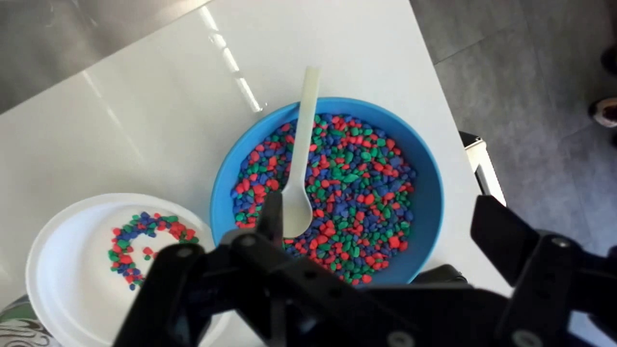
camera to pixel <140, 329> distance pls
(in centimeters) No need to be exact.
8 cm
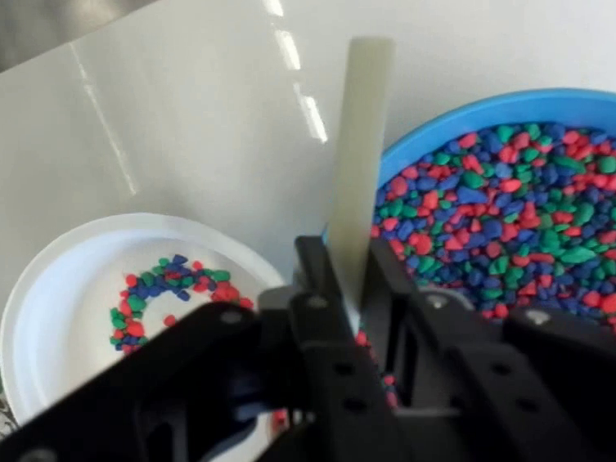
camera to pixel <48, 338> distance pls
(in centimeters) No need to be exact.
29 cm
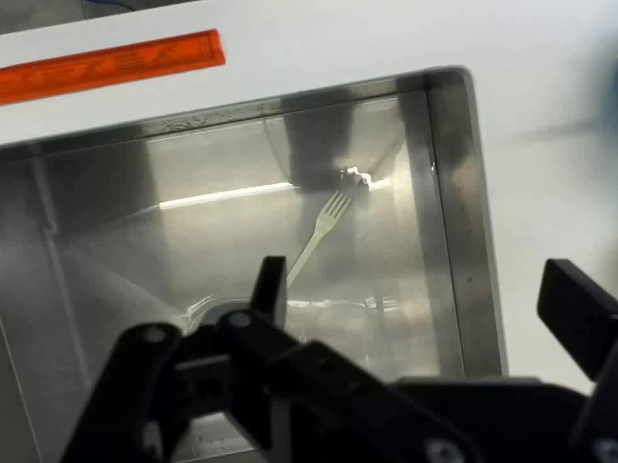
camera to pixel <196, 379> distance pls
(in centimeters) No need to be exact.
11 cm
